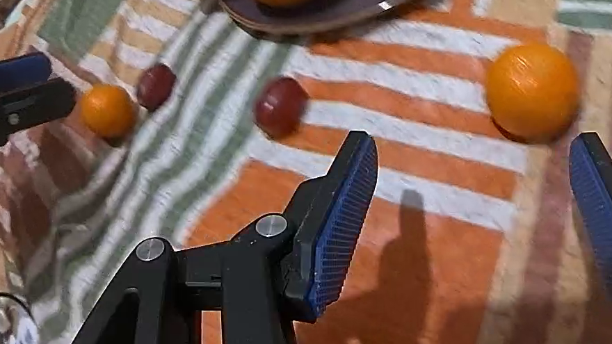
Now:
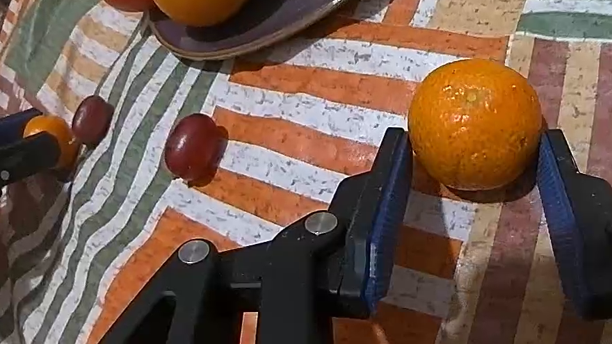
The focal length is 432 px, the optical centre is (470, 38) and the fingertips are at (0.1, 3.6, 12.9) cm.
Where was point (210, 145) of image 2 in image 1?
[297, 103]
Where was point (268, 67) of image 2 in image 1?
[346, 41]
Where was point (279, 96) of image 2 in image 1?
[360, 65]
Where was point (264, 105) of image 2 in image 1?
[345, 72]
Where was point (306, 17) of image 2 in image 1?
[385, 3]
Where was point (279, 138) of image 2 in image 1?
[364, 97]
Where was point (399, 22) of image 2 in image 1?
[462, 11]
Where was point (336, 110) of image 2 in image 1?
[414, 76]
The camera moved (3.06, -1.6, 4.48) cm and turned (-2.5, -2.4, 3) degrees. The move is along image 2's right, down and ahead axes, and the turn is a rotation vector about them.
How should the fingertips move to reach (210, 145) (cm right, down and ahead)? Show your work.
Match in image 1: (297, 103)
Lens distortion: too large to triangulate
Depth by eye ≈ 13.6 cm
Right of the camera ≈ -9.7 cm
Down from the camera ≈ 4.0 cm
Offset = (right, down, depth) − fingertips = (-9.7, 4.0, 13.6) − (0.1, 3.6, 12.9) = (-9.8, 0.4, 0.7) cm
Between the fingers? no
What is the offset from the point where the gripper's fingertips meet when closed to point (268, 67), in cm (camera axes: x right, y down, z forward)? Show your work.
Match in image 1: (346, 41)
Lens distortion: too large to triangulate
Depth by eye ≈ 16.1 cm
Right of the camera ≈ -8.2 cm
Down from the camera ≈ 1.1 cm
Offset = (right, down, depth) − fingertips = (-8.2, 1.1, 16.1) − (0.1, 3.6, 12.9) = (-8.3, -2.5, 3.2) cm
Between the fingers? no
